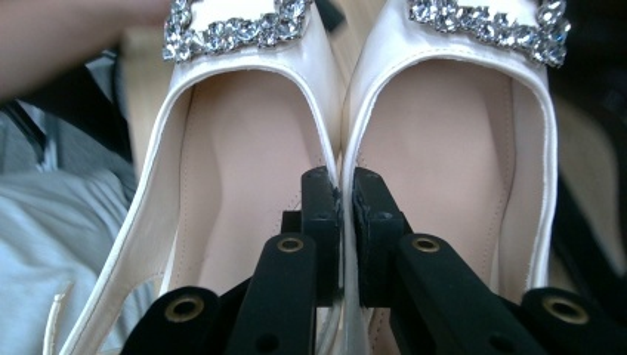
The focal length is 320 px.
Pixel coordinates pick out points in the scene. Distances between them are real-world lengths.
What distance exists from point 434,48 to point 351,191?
0.057 m

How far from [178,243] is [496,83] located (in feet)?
0.557

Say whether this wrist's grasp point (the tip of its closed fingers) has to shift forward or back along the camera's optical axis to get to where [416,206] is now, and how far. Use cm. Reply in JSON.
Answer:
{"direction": "forward", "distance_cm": 4.5}

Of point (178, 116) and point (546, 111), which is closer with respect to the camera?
point (546, 111)

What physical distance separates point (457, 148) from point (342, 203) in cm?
8.2

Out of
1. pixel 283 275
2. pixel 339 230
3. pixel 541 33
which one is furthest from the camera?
pixel 541 33

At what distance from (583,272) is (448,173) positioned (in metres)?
0.186

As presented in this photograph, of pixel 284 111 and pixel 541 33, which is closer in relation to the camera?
pixel 541 33

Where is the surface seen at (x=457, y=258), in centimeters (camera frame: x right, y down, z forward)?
(3.0, 1.7, 6.6)

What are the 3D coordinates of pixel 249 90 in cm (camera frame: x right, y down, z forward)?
(-3.2, -4.4, 16.4)

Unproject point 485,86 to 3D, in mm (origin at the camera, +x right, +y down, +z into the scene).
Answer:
(78, -41, 144)

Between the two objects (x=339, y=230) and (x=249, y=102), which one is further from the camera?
(x=249, y=102)

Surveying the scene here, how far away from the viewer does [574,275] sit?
0.251 metres

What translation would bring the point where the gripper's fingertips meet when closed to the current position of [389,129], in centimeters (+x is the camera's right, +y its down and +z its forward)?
(2.9, -3.0, 4.5)

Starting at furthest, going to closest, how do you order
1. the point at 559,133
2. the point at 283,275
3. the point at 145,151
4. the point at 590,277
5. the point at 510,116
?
the point at 145,151, the point at 559,133, the point at 590,277, the point at 510,116, the point at 283,275

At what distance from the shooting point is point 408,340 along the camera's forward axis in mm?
66

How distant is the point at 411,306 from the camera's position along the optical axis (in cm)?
6.6

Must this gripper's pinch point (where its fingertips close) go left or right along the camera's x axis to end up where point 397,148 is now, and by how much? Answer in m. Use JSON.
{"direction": "right", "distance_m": 0.033}

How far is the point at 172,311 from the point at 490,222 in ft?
0.450

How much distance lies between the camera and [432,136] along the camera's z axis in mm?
154

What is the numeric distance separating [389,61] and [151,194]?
106 mm

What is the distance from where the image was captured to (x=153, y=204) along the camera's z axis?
135mm

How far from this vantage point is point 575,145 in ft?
0.904

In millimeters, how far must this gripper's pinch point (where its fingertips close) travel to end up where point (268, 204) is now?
62

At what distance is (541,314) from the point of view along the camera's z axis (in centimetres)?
5.5

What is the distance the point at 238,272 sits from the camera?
16.6 centimetres

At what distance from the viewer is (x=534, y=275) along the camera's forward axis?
4.40 inches
